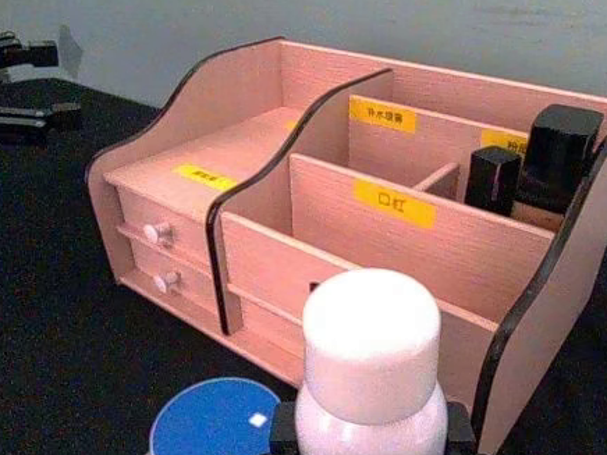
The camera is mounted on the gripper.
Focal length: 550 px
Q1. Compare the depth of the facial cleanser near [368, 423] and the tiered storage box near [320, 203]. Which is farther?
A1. the tiered storage box

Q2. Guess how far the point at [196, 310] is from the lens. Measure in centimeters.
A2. 35.8cm

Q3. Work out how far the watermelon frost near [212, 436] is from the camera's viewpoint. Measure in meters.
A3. 0.214m

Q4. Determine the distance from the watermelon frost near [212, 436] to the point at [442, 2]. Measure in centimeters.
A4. 37.5cm

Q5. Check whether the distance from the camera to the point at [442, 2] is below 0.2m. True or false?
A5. false

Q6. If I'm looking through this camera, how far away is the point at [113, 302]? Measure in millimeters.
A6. 379mm

